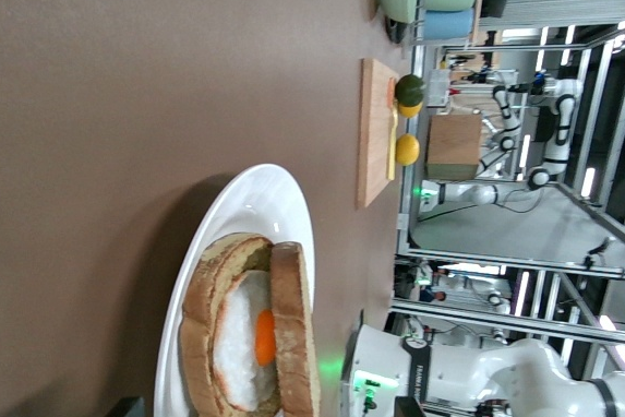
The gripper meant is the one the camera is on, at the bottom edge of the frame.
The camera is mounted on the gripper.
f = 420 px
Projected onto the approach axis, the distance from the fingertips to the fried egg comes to 9.5 centimetres.
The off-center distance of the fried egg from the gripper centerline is 1.5 centimetres to the left.
